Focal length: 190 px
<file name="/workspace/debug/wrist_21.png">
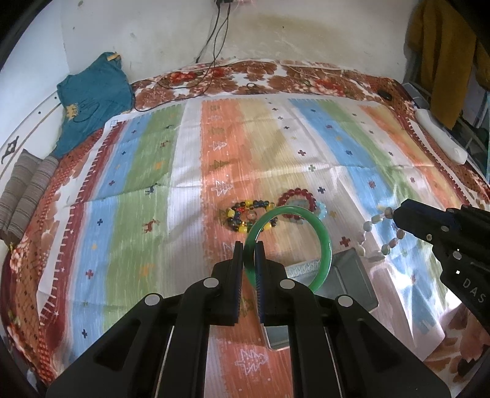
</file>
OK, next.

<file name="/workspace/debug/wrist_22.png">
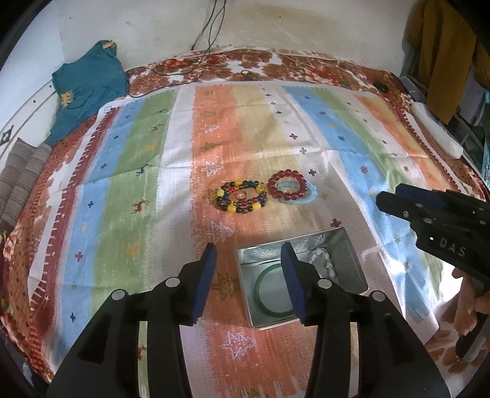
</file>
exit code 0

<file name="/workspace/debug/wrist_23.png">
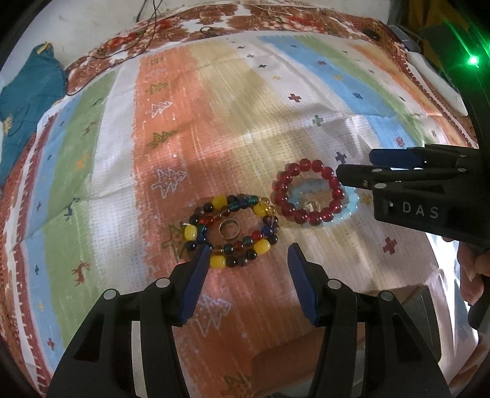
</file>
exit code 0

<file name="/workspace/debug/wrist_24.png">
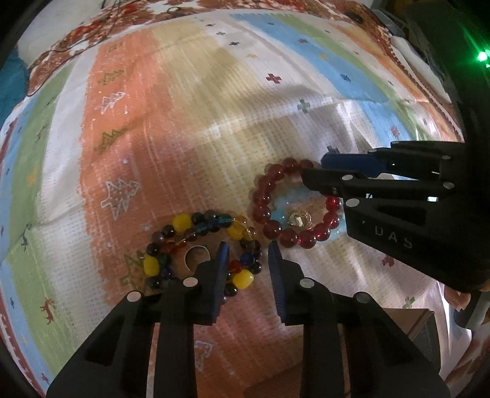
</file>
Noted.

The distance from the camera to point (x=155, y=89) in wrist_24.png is 16.7 cm.
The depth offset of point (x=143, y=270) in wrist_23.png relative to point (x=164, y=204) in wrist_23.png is -3.1 cm.
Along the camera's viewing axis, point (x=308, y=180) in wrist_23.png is 18.6 cm out.
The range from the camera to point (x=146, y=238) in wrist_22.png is 26.0 cm.
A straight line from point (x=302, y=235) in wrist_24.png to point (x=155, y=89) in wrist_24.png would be 21.3 cm long.
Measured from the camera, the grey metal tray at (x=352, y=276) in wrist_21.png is 21.3 cm away.
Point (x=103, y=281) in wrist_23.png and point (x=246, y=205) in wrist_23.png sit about 16.8 cm from each other.
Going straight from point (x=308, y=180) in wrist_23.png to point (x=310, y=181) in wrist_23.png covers 0.3 cm.
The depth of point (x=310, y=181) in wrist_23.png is 18.6 cm.
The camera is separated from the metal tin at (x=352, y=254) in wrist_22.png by 20.0 cm.
